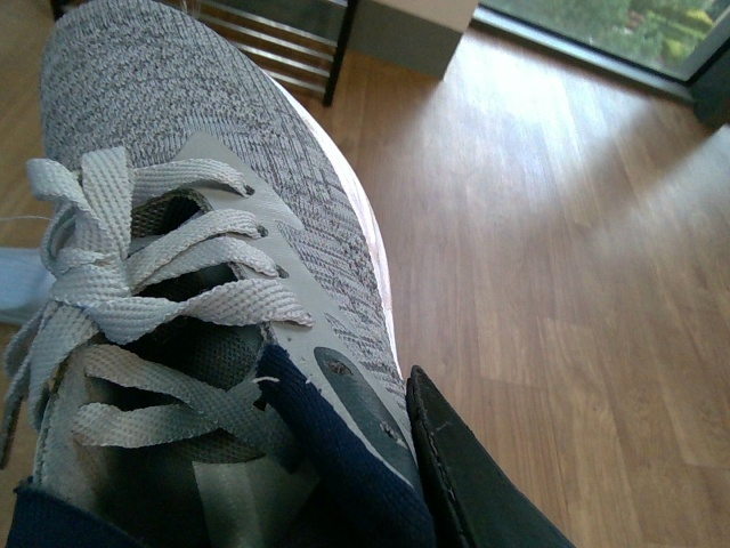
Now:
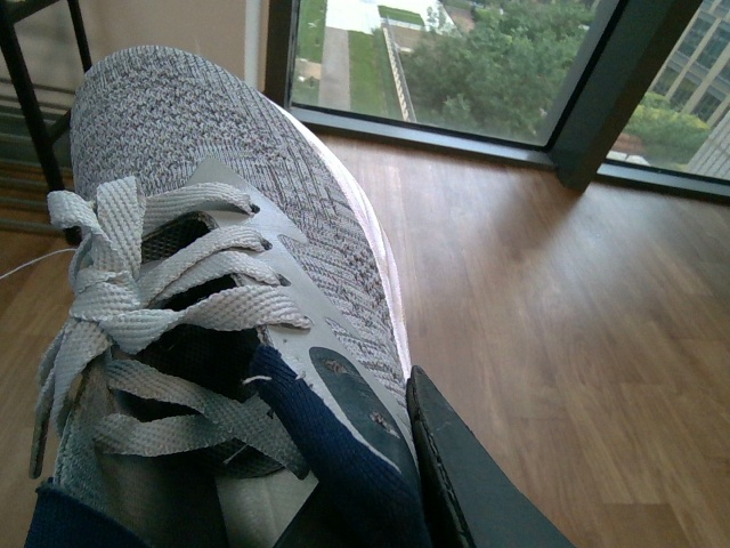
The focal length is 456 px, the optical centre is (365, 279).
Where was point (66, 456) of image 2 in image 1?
on the gripper
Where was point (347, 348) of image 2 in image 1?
moved
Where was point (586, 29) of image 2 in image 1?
out of view
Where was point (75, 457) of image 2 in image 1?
on the gripper
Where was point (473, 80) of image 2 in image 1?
out of view
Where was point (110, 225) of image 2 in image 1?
moved
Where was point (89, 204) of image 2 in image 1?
on the gripper
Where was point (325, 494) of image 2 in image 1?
on the gripper
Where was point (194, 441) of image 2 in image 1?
on the gripper
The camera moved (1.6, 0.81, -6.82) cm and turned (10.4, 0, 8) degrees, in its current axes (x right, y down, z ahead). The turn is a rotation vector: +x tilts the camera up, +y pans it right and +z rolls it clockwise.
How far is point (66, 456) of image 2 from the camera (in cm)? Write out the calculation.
In image 1: it moves with the camera, so can't triangulate
Depth ~ 8.2 cm
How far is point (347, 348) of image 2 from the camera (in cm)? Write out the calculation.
In image 1: it moved, so can't triangulate
Depth ~ 8.5 cm
